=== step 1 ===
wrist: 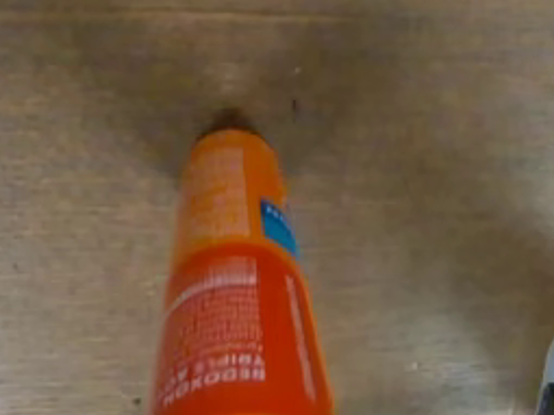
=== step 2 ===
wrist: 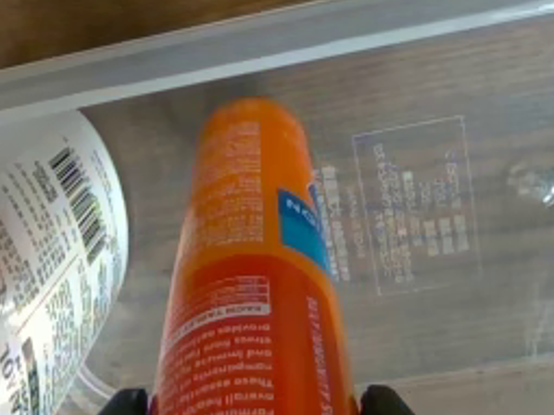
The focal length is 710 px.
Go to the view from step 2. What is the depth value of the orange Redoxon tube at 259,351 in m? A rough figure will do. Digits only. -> 0.09
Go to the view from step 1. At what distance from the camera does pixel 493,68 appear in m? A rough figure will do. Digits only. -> 0.19
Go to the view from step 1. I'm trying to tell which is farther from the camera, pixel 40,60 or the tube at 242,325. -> pixel 40,60
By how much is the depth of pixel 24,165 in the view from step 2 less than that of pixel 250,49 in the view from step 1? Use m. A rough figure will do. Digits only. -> 0.05
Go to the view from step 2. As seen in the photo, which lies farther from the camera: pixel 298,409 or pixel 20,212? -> pixel 20,212
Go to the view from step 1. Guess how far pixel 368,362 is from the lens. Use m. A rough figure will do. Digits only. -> 0.23
